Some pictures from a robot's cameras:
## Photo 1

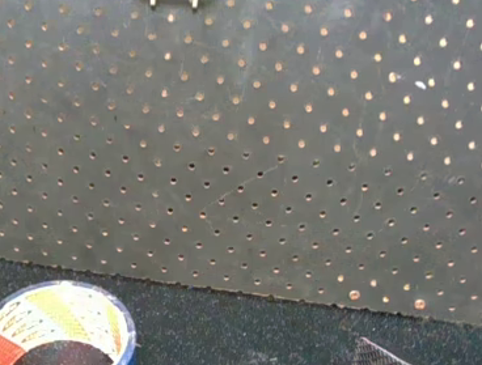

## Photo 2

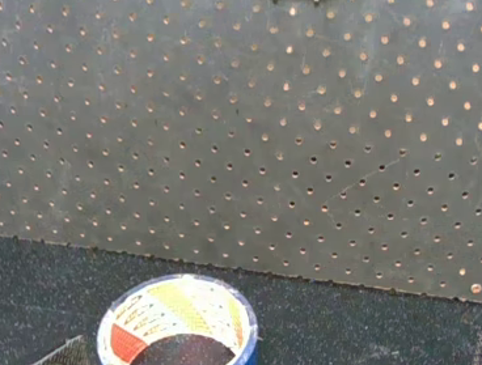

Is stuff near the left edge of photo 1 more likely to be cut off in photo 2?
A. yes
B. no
B
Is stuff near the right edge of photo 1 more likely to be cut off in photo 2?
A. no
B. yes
B
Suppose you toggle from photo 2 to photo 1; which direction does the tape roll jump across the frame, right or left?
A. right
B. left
B
